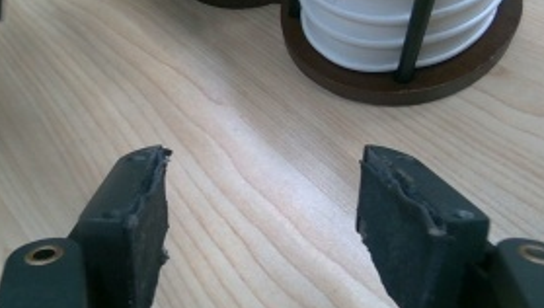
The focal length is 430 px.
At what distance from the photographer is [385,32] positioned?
6.61 inches

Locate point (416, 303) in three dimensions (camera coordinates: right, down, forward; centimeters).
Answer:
(2.6, 2.7, 8.0)

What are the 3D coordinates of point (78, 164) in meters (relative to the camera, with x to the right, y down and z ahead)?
(-0.101, 0.006, 0.212)

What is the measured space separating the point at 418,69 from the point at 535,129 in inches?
2.01

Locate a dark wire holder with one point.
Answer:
(404, 82)

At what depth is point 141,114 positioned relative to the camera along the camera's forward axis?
220mm

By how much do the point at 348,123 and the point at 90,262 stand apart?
0.147 m

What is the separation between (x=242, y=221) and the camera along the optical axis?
0.183 m

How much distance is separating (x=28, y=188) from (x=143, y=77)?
85 mm

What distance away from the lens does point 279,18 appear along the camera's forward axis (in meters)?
0.233

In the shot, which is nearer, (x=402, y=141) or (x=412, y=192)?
(x=412, y=192)

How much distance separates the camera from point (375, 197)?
0.312 ft

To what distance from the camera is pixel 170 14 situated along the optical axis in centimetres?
25.1

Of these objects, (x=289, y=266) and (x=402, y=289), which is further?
(x=289, y=266)

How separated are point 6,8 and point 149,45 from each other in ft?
0.434

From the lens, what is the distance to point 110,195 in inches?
2.95

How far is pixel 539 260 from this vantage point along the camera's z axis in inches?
2.72
